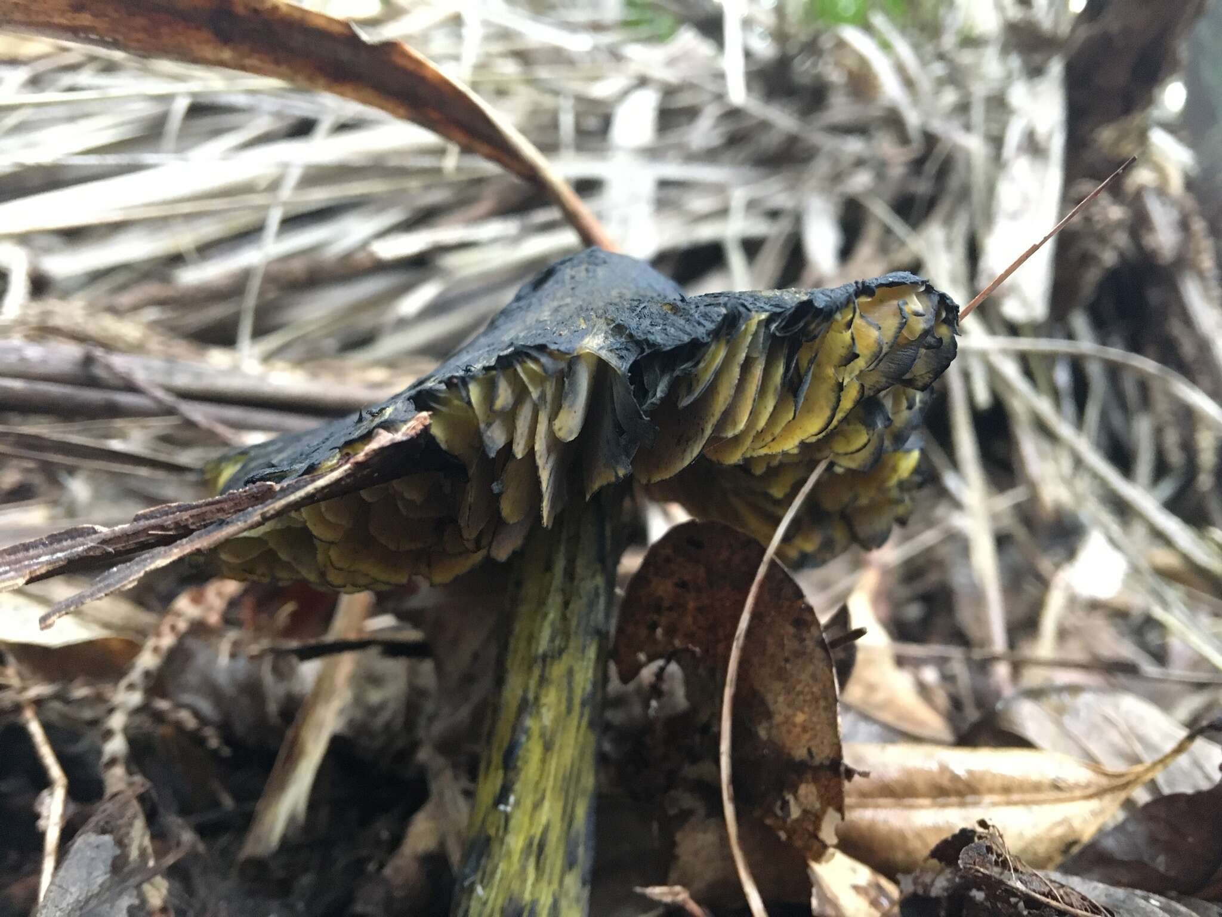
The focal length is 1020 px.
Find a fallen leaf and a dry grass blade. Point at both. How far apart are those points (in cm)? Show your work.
Fallen leaf: pixel (974, 794), depth ≈ 9.2 cm
Dry grass blade: pixel (55, 788), depth ≈ 8.1 cm
Offset in the image plane ≈ 7.7 cm
Depth offset = 9.2 - 8.1 = 1.1 cm
Straight-line distance = sqrt(offset in the image plane^2 + depth offset^2) = sqrt(7.7^2 + 1.1^2) = 7.8 cm
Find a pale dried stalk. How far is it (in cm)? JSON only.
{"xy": [980, 522], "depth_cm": 14.2}
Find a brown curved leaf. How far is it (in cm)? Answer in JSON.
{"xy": [769, 676], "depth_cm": 8.7}
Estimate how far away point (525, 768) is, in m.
0.086
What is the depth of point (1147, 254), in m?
0.173
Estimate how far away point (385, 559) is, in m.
0.090
